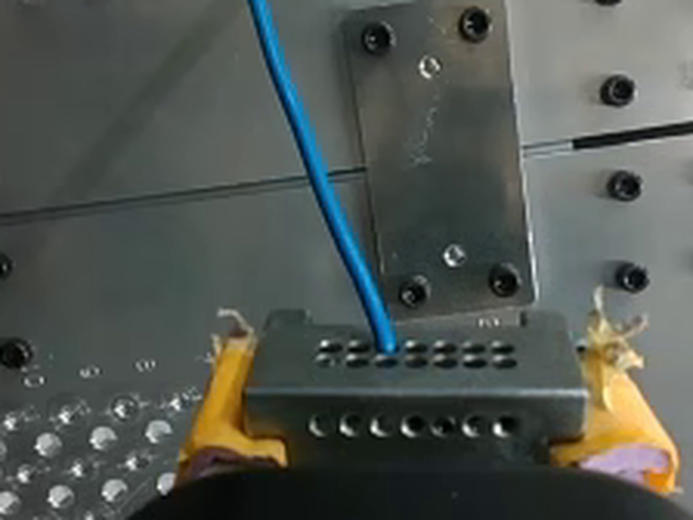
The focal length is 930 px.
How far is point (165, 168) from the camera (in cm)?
30.9
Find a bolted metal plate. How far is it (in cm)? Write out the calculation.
Location: (431, 47)
Endpoints: (422, 0), (463, 309)
Size in the image = sqrt((463 - 422)**2 + (309 - 0)**2) = 312 px
Physical size ~ 9.9 cm
Distance from the camera = focal length * physical size / size in the image = 930 * 9.9 / 312 = 29.5 cm
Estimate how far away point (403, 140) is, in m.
0.299
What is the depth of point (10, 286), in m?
0.320
